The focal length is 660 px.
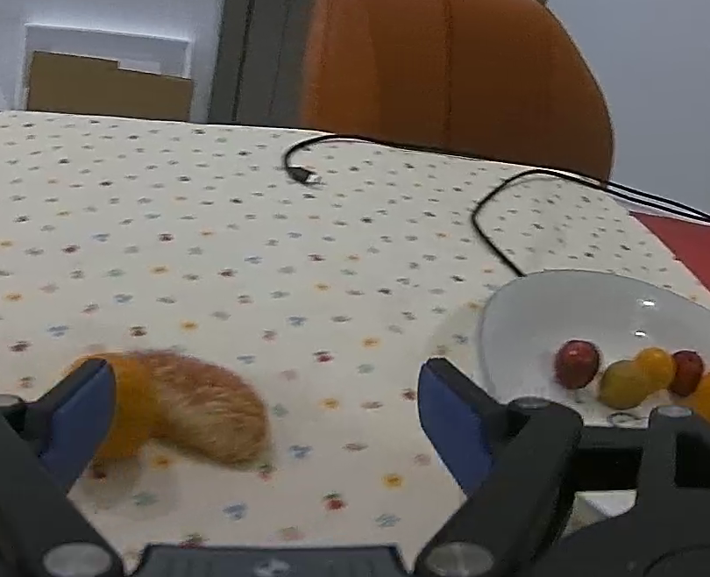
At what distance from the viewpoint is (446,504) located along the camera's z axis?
0.818 feet

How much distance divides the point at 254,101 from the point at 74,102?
1.620 feet

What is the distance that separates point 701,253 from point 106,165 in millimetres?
523

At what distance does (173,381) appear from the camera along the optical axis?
0.823 feet

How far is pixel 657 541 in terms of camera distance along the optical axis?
0.064m

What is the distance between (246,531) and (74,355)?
0.382 ft

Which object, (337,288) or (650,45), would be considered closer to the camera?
(337,288)

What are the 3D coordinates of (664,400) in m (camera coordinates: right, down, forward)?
(0.173, 0.065, 0.332)

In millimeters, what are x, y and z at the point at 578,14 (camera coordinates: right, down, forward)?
(613, -703, 1555)

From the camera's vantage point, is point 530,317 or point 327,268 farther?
point 327,268

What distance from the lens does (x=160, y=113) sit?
1625mm

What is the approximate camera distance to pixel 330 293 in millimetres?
361

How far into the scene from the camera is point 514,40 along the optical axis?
0.774m

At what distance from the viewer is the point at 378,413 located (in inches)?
11.34

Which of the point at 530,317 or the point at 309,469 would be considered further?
the point at 530,317

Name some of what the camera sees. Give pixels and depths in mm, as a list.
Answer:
- white plate (532,324): 332 mm
- orange chair (453,69): 758 mm

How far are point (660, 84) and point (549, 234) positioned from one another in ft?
3.254

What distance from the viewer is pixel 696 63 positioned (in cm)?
113.5
